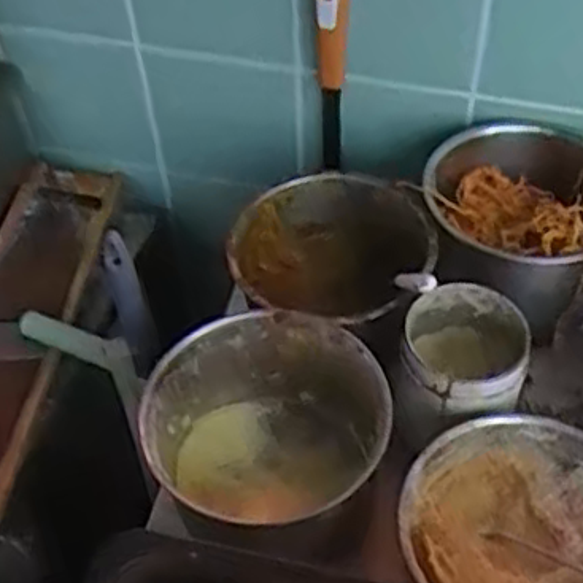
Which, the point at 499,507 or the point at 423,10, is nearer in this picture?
the point at 499,507

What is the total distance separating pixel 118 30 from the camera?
0.761 metres

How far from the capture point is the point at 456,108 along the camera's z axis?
2.283ft

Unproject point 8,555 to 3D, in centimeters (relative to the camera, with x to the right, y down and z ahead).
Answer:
(-27.6, 25.7, 88.4)

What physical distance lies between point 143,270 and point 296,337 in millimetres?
381

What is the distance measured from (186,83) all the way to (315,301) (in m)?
0.225

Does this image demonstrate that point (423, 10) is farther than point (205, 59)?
No

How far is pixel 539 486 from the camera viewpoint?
56.9 centimetres

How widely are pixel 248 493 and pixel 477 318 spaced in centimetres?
19.7

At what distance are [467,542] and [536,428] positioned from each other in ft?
0.263

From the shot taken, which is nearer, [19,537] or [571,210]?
[571,210]

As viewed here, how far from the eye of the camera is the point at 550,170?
705mm

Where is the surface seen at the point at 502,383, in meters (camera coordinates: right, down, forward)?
(0.129, 0.056, 0.563)

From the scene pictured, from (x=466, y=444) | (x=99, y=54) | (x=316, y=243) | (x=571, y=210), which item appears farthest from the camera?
(x=99, y=54)

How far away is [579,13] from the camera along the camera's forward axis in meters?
0.649

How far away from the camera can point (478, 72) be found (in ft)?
2.203

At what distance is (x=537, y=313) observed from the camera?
0.654 m

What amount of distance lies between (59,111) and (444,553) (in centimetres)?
61.7

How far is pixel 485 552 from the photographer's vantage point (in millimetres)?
545

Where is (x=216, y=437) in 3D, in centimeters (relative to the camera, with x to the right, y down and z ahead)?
(-5.3, 10.3, 64.5)

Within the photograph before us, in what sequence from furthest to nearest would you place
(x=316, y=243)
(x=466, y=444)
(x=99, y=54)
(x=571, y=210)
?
(x=99, y=54)
(x=316, y=243)
(x=571, y=210)
(x=466, y=444)

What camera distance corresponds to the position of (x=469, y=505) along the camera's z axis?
57.8 centimetres

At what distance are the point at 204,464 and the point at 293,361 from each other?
0.312 feet
